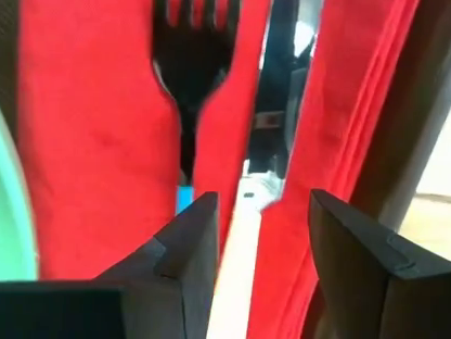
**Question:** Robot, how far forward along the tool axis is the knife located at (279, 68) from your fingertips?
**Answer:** 2.4 cm

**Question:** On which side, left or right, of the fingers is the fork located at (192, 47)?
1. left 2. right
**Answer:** 1.

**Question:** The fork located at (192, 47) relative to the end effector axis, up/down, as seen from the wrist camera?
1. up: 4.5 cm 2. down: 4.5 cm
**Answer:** 1.

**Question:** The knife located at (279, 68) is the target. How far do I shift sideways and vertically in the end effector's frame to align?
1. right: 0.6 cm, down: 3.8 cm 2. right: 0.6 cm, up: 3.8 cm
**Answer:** 2.

